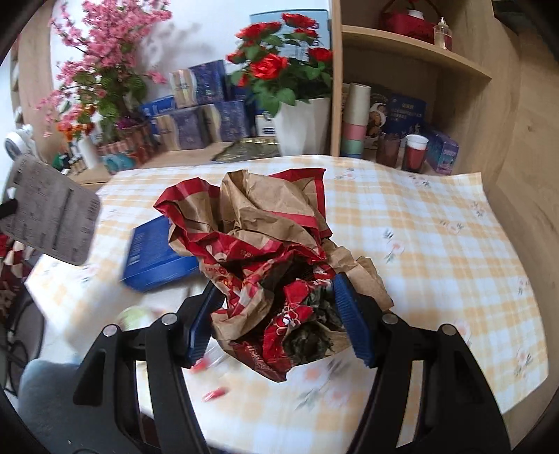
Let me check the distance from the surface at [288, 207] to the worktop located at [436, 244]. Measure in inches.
13.2 inches
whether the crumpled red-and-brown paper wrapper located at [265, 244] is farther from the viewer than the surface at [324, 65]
No
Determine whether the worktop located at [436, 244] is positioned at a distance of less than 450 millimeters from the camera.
Yes
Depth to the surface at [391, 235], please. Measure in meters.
0.329 meters
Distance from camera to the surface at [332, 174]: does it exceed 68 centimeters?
No
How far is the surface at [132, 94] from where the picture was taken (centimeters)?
77.5 centimeters
